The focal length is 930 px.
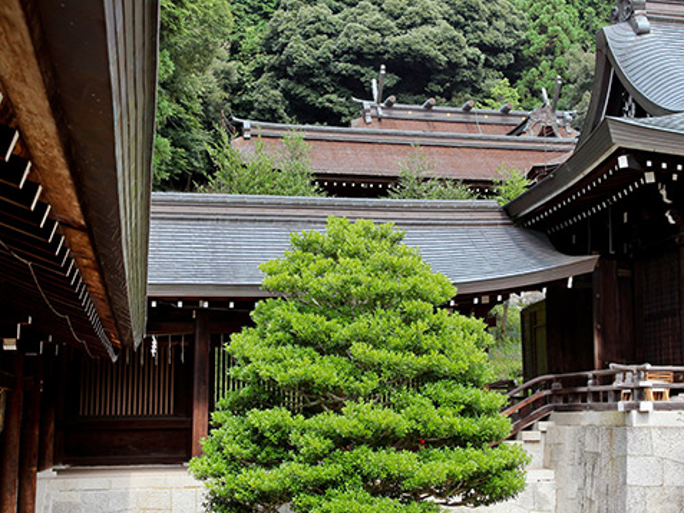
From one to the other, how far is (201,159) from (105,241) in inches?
993

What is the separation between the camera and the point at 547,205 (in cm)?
1298

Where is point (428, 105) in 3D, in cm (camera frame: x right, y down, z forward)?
(305, -536, 3293)

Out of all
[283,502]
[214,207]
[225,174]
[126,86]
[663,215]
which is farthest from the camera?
[225,174]

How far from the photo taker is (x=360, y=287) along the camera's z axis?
8.76m

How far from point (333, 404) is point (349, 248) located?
1.53 meters

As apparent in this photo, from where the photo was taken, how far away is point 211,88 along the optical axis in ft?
107

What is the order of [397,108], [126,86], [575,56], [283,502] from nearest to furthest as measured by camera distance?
[126,86], [283,502], [397,108], [575,56]

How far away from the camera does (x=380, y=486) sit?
8.46 m

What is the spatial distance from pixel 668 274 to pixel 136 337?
698cm

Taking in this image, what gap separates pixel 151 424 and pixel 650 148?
7085mm

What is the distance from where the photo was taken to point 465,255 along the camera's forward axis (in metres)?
13.2

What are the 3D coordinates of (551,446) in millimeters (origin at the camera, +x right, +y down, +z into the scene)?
(2550, 2317, 11268)

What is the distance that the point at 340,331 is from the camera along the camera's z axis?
8.62 metres

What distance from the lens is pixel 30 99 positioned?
5.82 feet

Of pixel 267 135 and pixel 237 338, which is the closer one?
pixel 237 338

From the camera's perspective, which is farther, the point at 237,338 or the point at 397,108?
the point at 397,108

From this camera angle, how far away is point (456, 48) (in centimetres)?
4068

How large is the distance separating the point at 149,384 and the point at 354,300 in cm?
444

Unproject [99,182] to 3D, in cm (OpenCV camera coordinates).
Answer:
(-59, -18, 234)

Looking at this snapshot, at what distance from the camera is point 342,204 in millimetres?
14264

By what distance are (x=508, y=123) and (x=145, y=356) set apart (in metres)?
24.3
